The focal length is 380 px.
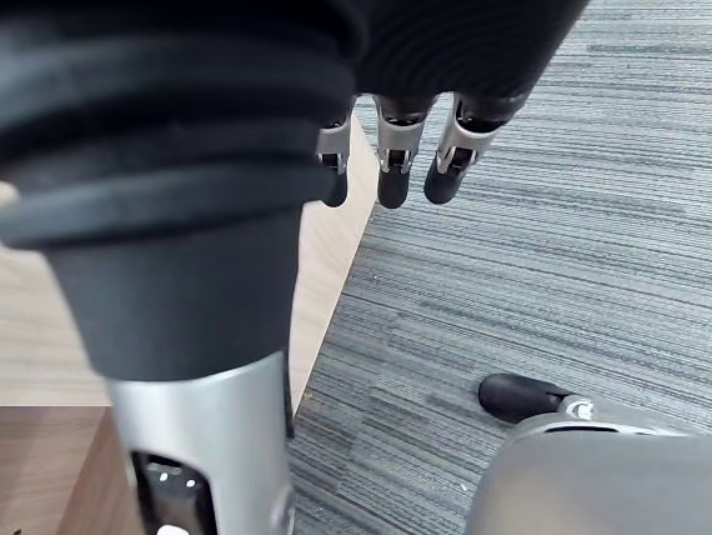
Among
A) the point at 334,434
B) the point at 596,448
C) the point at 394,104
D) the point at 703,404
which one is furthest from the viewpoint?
the point at 334,434

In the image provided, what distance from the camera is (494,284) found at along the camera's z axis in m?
0.602

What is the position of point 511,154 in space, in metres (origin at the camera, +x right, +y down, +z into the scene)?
(0.262, -0.190, 0.663)

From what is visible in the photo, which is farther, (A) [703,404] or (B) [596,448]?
(A) [703,404]

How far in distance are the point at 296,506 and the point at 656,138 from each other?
0.803 m

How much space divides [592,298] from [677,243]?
0.130m

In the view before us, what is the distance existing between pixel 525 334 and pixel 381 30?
22.63 inches

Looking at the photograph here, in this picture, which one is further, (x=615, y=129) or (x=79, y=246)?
(x=615, y=129)

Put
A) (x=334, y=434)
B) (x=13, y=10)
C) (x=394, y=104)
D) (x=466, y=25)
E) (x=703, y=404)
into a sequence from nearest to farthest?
(x=13, y=10) → (x=466, y=25) → (x=394, y=104) → (x=703, y=404) → (x=334, y=434)

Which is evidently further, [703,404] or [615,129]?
[615,129]

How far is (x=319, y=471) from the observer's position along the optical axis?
0.595m

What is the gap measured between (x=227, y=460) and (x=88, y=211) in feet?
0.135

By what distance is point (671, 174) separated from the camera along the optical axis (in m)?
0.568

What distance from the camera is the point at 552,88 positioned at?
672mm

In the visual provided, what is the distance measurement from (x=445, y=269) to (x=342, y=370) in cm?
24.5

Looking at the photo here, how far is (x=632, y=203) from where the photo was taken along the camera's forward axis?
57.4 centimetres

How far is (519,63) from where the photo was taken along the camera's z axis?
0.080 m

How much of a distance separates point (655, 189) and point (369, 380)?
511 mm

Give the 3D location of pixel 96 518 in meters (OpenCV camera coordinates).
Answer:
(-0.455, 0.440, 0.598)

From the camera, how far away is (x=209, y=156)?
0.046 m

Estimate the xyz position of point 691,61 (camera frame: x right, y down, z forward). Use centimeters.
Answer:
(50.7, -31.1, 60.0)

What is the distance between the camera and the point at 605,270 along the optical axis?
21.95 inches

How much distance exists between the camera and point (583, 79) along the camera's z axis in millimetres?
655
